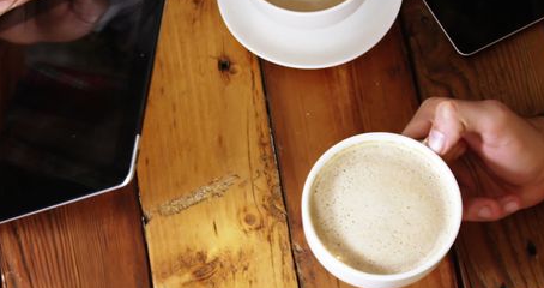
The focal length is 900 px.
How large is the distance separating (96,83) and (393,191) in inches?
12.9

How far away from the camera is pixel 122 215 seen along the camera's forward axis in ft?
3.31

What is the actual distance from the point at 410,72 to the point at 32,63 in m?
0.43

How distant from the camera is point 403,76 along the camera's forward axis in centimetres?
105

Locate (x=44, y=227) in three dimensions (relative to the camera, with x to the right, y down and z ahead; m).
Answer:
(-0.26, 0.09, 1.01)

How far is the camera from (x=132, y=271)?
985 millimetres

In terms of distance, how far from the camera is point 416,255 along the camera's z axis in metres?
0.88

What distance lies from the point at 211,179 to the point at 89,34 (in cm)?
21

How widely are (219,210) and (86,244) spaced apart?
0.15 meters

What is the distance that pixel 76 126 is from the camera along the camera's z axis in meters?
0.94

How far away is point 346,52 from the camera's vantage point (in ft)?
3.36

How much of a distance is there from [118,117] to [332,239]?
0.25 metres

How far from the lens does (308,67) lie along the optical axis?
3.34 feet

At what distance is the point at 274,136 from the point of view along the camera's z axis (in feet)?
3.36

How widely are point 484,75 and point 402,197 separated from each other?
234mm

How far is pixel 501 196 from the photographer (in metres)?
0.99

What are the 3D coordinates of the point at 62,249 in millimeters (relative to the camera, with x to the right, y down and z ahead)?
(-234, 117, 999)

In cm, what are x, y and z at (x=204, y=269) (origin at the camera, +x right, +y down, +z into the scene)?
(-7, 14, 98)
